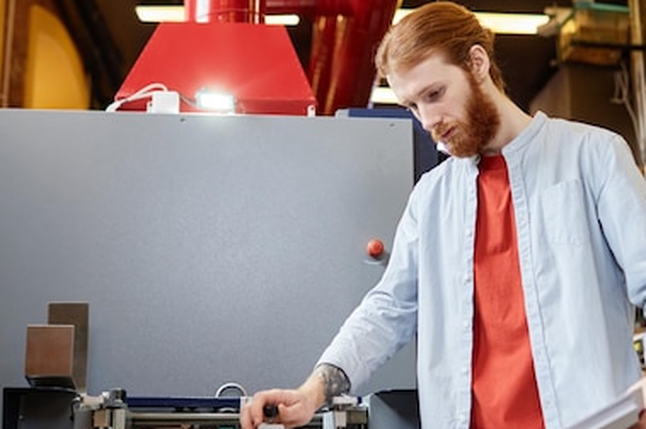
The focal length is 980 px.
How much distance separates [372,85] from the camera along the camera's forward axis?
17.4ft

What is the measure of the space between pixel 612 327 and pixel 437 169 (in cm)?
39

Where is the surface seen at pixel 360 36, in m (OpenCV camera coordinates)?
(0.18, -0.86, 4.69)

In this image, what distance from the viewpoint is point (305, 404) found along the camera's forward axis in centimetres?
133

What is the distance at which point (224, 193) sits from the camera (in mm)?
1841

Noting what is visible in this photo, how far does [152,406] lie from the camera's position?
5.13 ft

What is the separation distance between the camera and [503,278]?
4.57 ft

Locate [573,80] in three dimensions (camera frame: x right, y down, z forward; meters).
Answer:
(1.70, -0.91, 6.56)

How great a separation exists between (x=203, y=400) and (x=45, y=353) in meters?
0.28

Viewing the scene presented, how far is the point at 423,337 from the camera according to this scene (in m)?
1.43

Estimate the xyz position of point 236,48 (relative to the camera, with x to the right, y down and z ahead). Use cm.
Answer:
(-20, -38, 227)

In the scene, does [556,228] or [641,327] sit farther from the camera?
[641,327]

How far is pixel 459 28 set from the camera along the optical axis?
4.74ft

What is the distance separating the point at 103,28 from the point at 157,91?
5.41 meters

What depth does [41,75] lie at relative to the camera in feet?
21.9

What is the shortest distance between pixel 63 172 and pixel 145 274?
25 cm

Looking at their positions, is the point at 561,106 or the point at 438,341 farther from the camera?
the point at 561,106

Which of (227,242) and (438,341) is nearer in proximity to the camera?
(438,341)

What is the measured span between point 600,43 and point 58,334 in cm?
495

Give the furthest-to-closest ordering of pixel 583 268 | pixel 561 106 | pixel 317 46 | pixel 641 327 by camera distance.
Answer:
pixel 561 106, pixel 317 46, pixel 641 327, pixel 583 268

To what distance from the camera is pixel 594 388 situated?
1.24 metres

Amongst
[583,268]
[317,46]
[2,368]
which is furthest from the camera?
[317,46]

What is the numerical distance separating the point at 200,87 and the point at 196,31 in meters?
0.19
